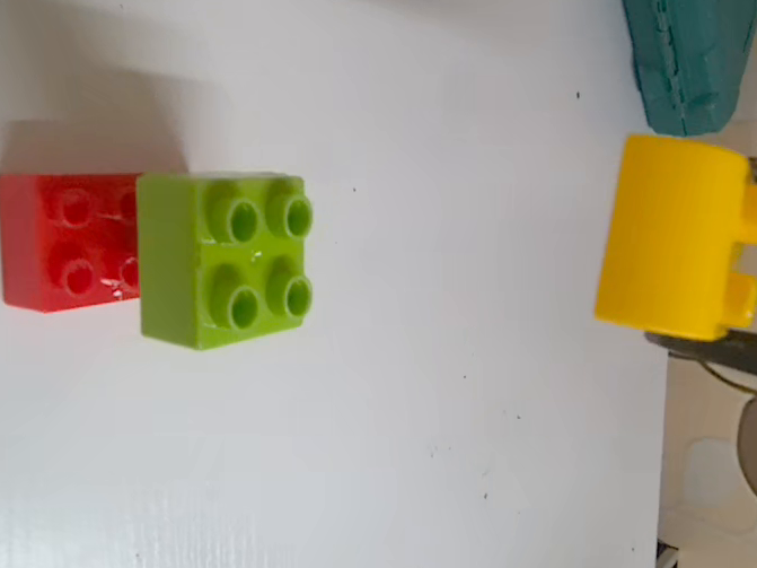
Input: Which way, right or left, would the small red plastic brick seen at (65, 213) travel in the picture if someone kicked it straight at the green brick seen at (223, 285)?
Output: right
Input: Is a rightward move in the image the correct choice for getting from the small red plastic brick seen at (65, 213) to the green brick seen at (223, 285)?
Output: yes
